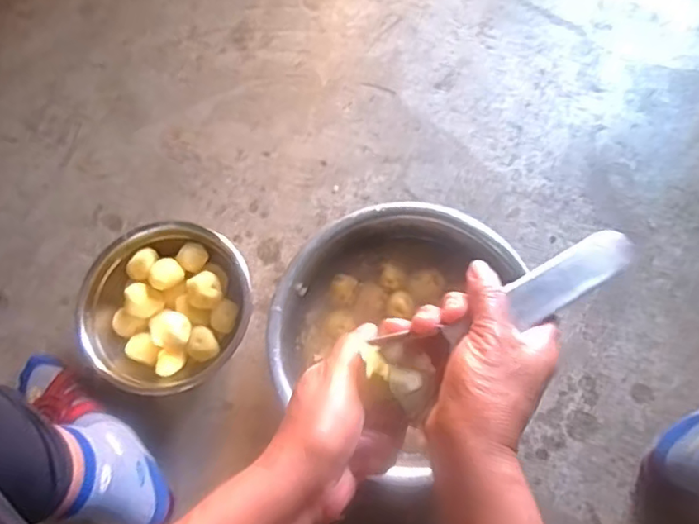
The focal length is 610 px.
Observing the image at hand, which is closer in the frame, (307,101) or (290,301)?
(290,301)

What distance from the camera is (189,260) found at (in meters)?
0.71

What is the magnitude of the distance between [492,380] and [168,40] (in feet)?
2.39

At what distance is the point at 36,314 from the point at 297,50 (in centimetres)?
49.2

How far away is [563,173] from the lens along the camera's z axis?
30.84 inches

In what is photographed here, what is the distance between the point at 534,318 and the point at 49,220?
25.59 inches

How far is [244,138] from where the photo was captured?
2.671 feet

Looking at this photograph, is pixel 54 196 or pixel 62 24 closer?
pixel 54 196

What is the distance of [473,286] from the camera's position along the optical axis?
1.274 ft

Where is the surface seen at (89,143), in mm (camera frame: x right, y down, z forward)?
(-350, -160, 818)

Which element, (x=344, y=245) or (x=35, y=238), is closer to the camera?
(x=344, y=245)

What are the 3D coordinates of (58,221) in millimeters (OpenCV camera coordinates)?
(-378, -52, 788)

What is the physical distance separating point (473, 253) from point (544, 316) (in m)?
0.31

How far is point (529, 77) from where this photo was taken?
0.83 meters

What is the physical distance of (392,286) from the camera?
71.4cm

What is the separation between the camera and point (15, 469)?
425mm

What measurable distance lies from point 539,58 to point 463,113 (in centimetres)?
13.9

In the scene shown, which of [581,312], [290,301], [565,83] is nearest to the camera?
[290,301]

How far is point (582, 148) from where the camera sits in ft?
2.61

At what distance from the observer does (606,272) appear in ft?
1.35

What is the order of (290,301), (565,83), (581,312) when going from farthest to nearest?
1. (565,83)
2. (581,312)
3. (290,301)

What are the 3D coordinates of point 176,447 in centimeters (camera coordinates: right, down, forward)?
(-20.0, 21.4, 70.1)

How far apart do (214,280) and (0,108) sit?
1.385 ft
